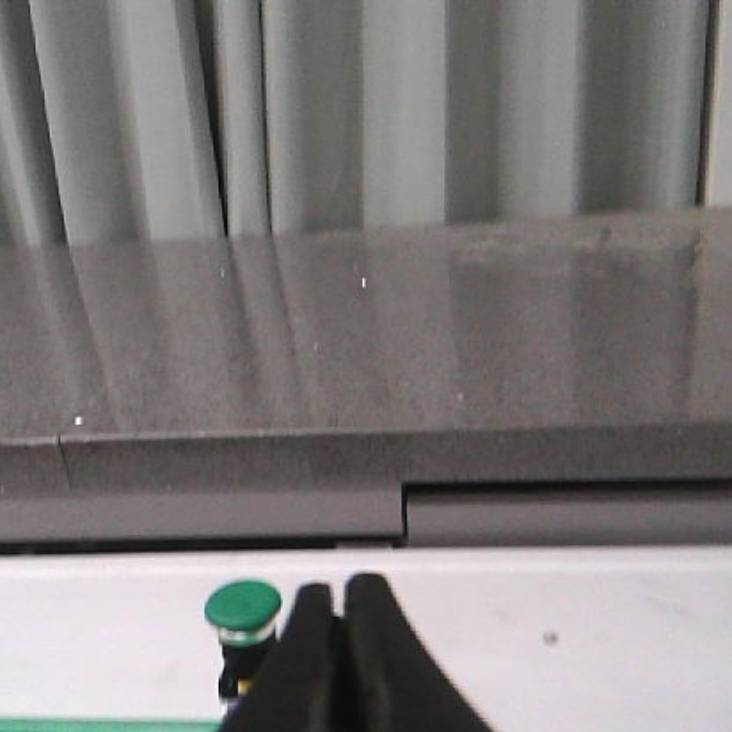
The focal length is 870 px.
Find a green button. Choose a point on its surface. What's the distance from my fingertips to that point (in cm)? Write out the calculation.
Where the fingertips would meet: at (356, 646), depth ≈ 11.7 cm
Green button: at (242, 604), depth ≈ 43.4 cm
Forward = object depth - fingertip depth = 43.4 - 11.7 = 31.7 cm
Right of the fingertips ≈ -4.8 cm
Down from the fingertips ≈ 6.7 cm
Total distance = √(forward² + right² + down²) = √(31.7² + (-4.8)² + 6.7²) = 32.8 cm
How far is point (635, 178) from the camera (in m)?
1.066
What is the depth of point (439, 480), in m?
0.562
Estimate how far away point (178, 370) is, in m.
0.684
